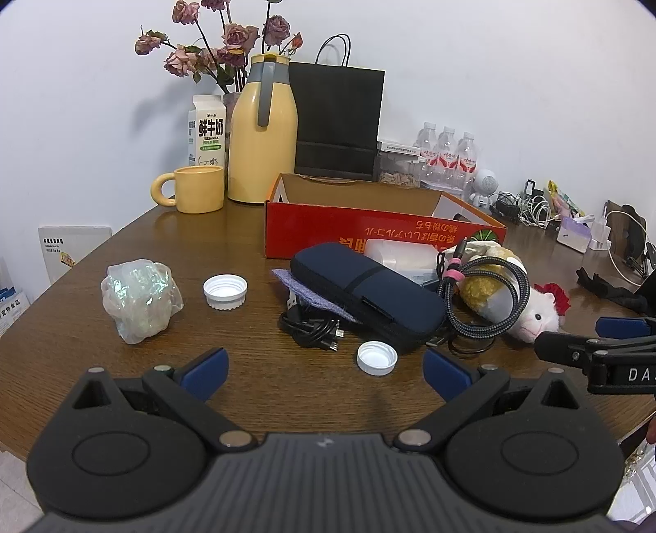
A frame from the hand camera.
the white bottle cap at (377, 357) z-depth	216 millimetres
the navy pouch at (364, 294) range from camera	237 millimetres
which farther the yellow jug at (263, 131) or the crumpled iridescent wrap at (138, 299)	the yellow jug
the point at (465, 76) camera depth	687 millimetres
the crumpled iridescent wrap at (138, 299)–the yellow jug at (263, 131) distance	438 millimetres
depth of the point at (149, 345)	209 millimetres
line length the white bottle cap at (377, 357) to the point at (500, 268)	158 millimetres
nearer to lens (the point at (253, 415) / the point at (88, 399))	the point at (88, 399)
